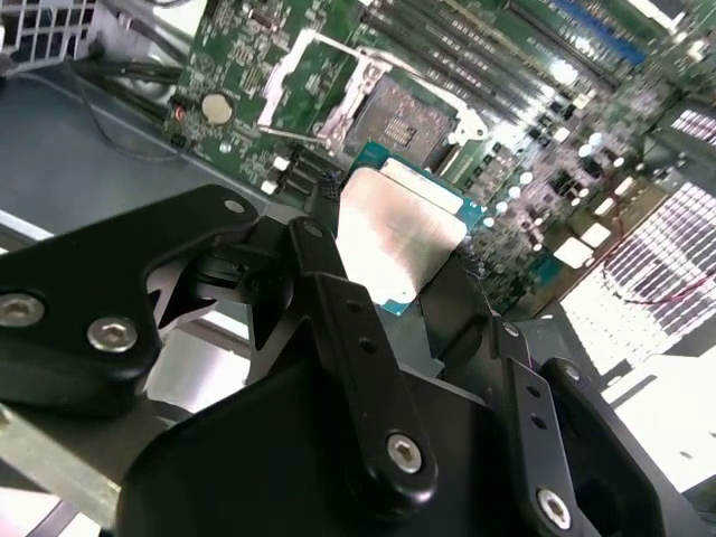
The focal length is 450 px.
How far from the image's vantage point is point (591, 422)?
96 millimetres

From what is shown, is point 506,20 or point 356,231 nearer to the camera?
point 356,231

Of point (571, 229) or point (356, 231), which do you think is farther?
point (571, 229)

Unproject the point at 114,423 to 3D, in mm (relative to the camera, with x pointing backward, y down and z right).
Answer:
(-62, 22, -34)

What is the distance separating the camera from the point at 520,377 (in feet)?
0.308

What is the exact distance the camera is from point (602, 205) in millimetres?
309

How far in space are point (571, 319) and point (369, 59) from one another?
0.219 m

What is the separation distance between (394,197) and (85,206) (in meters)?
0.164

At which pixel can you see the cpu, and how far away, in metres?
(397, 242), 0.146 metres

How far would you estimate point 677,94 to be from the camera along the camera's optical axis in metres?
0.282

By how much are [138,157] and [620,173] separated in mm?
322

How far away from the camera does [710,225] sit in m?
0.271

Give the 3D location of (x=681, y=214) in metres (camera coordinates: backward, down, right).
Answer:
(-0.278, -0.033, 0.206)

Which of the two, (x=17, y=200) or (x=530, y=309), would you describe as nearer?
(x=17, y=200)

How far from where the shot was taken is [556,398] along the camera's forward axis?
0.339 ft

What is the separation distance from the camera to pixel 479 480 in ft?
0.234

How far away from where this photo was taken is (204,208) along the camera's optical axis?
0.099m

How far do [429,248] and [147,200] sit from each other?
0.178m
